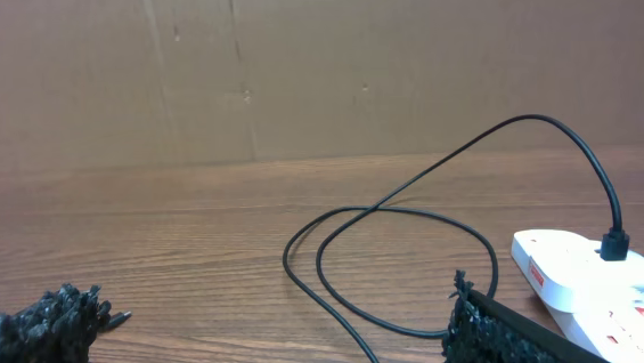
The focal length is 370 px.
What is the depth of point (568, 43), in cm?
50.6
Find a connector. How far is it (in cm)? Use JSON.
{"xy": [614, 243], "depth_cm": 25.9}
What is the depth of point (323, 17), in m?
0.548
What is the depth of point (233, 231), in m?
0.469
